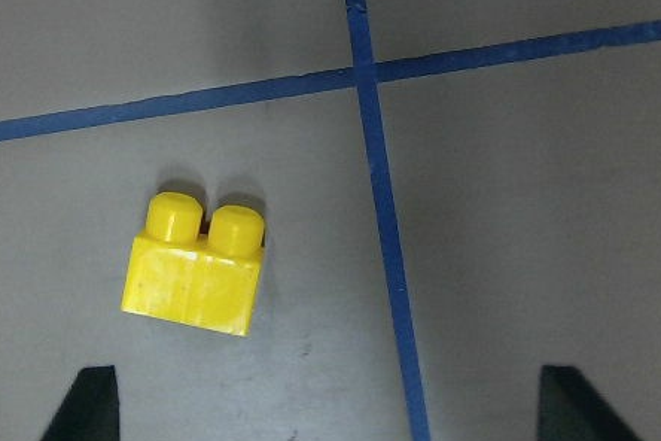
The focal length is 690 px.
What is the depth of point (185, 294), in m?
0.332
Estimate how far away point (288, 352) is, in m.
0.358
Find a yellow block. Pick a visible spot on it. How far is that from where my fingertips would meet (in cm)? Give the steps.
Where the fingertips would meet: at (332, 376), depth ≈ 16.0 cm
Yellow block: at (194, 277), depth ≈ 33.1 cm
Forward = object depth − fingertip depth = 33.1 − 16.0 = 17.1 cm
Right of the fingertips ≈ -5.4 cm
Down from the fingertips ≈ 1.5 cm
Total distance = √(forward² + right² + down²) = √(17.1² + (-5.4)² + 1.5²) = 18.0 cm
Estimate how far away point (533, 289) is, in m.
0.350
